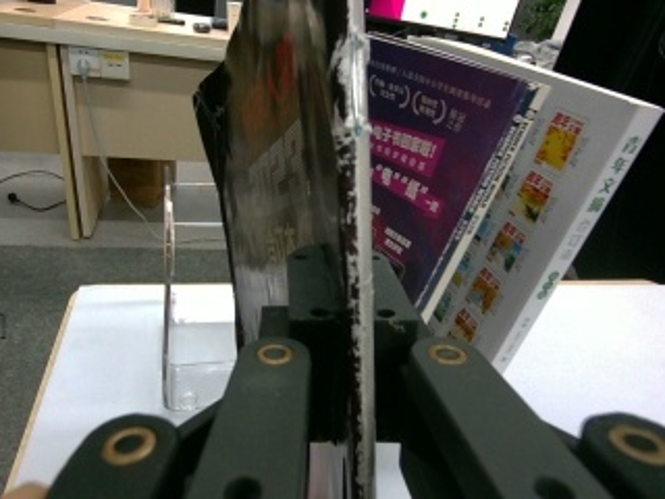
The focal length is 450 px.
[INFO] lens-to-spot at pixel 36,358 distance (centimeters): 112.1
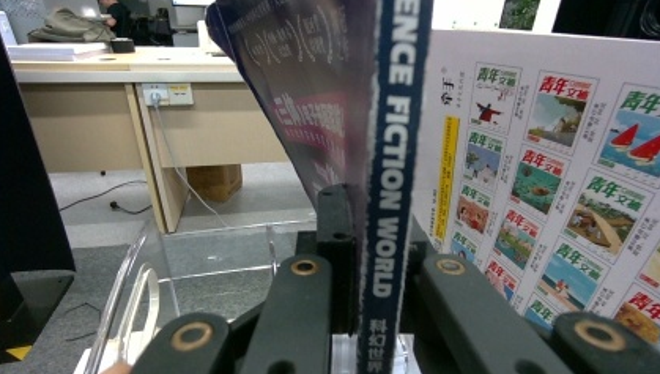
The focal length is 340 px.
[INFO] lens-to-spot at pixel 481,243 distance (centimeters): 21.5
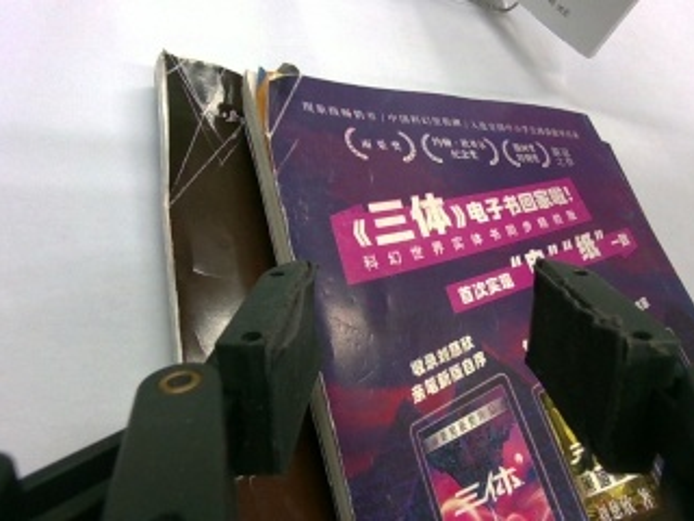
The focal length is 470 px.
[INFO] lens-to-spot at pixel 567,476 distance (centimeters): 14.3
